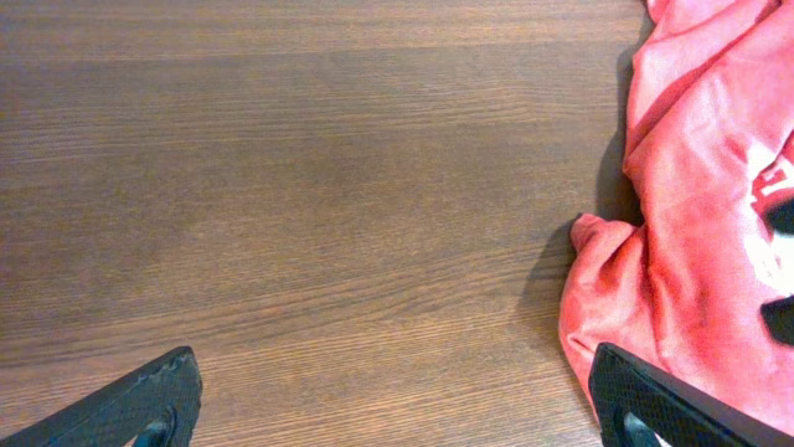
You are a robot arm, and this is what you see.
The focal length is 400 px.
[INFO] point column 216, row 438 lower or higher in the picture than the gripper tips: lower
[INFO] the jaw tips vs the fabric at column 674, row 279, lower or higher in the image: lower
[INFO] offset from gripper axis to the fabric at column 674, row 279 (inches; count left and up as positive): (-9, -5)
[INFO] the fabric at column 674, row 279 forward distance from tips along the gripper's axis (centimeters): 21
